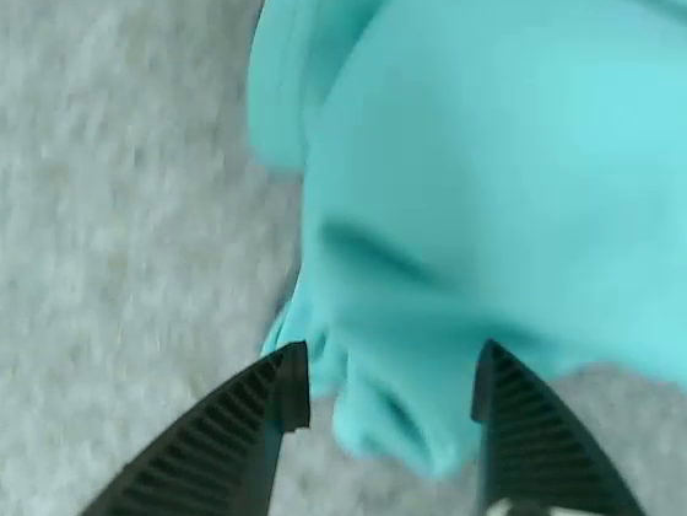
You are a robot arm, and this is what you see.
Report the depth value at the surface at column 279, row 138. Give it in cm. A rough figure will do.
19 cm
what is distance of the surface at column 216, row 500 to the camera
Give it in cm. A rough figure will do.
8 cm
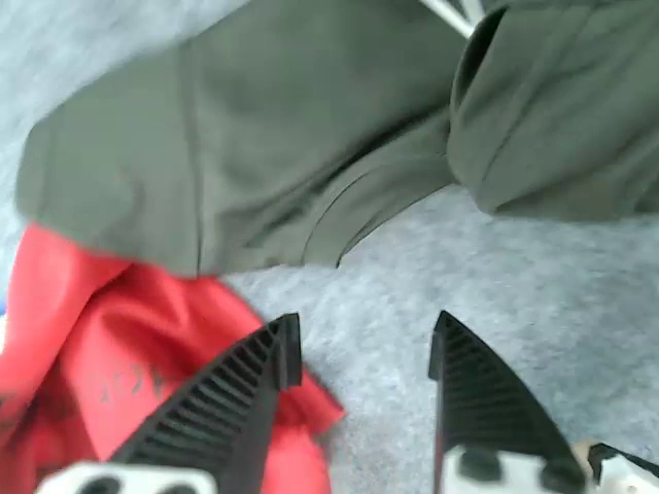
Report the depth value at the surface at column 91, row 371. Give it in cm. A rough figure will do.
20 cm
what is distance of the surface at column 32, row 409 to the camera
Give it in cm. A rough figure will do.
21 cm
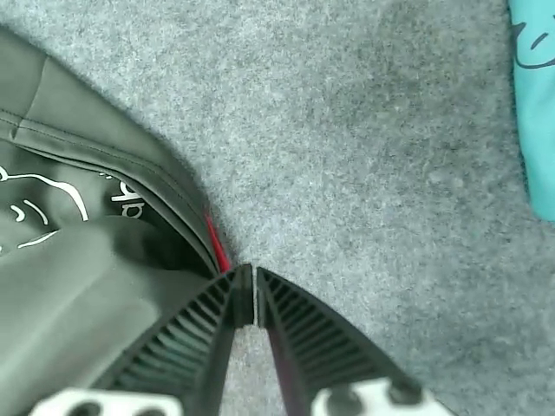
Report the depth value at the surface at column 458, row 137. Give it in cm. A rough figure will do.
23 cm
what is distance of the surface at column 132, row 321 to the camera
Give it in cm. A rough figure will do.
19 cm
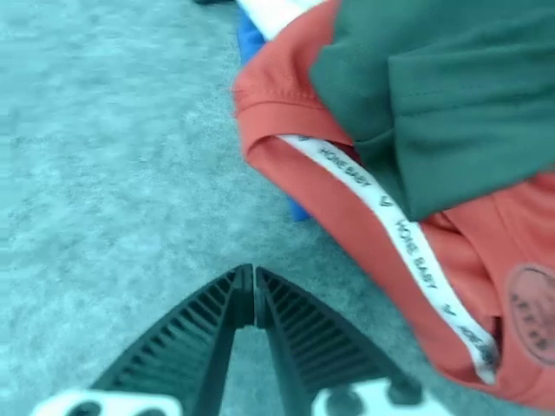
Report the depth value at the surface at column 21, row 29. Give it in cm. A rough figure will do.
19 cm
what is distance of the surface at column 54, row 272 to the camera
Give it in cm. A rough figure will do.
15 cm
